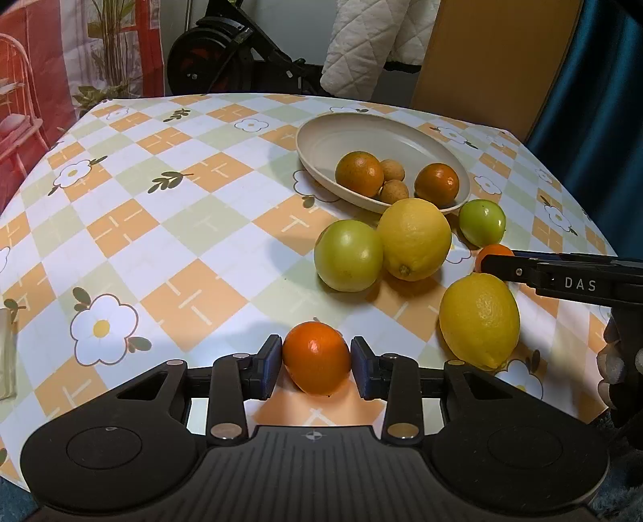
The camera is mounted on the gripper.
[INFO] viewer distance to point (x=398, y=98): 109.4cm
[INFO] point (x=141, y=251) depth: 21.1cm
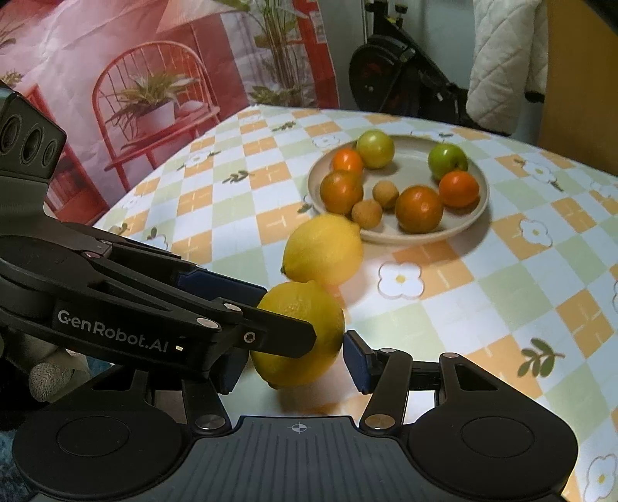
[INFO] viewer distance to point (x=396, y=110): 113.6cm
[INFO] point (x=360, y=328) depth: 21.1cm
